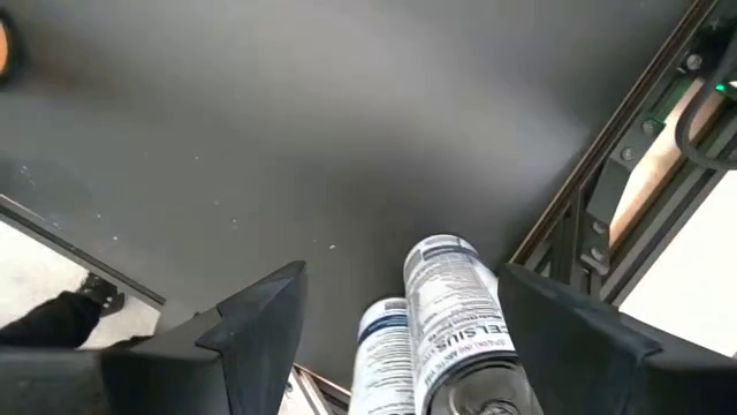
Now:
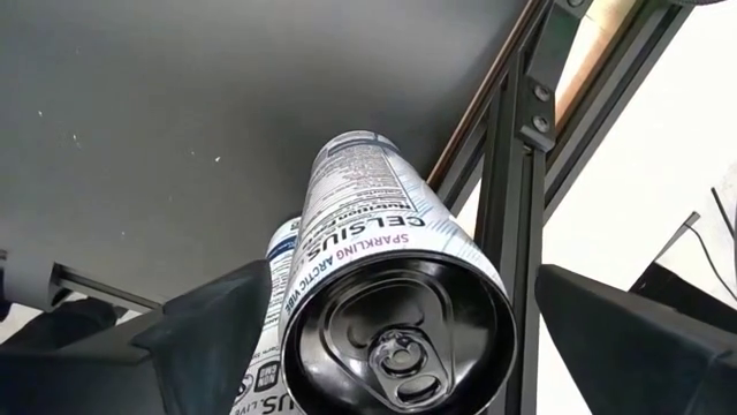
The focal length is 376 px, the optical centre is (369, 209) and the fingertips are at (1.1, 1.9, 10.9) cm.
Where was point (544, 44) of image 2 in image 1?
[600, 189]
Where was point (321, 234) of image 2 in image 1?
[443, 333]
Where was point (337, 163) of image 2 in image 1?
[436, 269]
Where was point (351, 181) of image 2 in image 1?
[454, 291]
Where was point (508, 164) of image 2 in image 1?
[569, 277]
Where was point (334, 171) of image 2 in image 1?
[435, 277]
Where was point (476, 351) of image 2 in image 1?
out of view
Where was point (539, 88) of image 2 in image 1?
[596, 223]
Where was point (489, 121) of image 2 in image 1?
[555, 240]
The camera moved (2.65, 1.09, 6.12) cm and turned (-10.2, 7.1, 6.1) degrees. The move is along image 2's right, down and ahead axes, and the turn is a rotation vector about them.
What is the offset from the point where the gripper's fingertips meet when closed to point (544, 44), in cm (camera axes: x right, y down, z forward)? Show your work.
Same point in image 1: (600, 189)
Lens distortion: small
With the camera's turn undone = (600, 189) rotated by (10.2, -7.1, -6.1) degrees = (539, 103)
Disparity in y = 103 − 44 = 59 px
Pixels from centre = 103 − 209 = -106 px
Depth = (focal length × move down − pixels from centre × move ahead) ÷ disparity = (376 × 1.09 − (-106) × 6.12) ÷ 59 = (409.84 − (-648.72)) ÷ 59 = 1058.56 ÷ 59 = 17.9 cm
Right of the camera ≈ 8.5 cm
Down from the camera ≈ -8.0 cm
Offset = (right, down, depth) − fingertips = (8.5, -8.0, 17.9) − (1.1, 1.9, 10.9) = (7.4, -9.9, 7.0) cm
Would the fingertips close on that exact spot? no
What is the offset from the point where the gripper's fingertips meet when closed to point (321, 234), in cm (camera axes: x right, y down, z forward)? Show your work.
Same point in image 1: (443, 333)
Lens distortion: small
With the camera's turn undone = (443, 333) rotated by (10.2, -7.1, -6.1) degrees = (402, 255)
Disparity in x = 402 − 321 = 81 px
Pixels from centre = 402 − 369 = 33 px
Depth = (focal length × move right − pixels from centre × move ahead) ÷ disparity = (376 × 2.65 − 33 × 6.12) ÷ 81 = (996.4 − 201.96) ÷ 81 = 794.44 ÷ 81 = 9.8 cm
Right of the camera = (x − centre x) × depth ÷ focal length = (321 − 369) × 9.8 ÷ 376 = -1.3 cm
Down from the camera = (y − centre y) × depth ÷ focal length = (234 − 209) × 9.8 ÷ 376 = 0.7 cm
Offset = (right, down, depth) − fingertips = (-1.3, 0.7, 9.8) − (1.1, 1.9, 10.9) = (-2.4, -1.2, -1.1) cm
Would the fingertips close on that exact spot? maybe
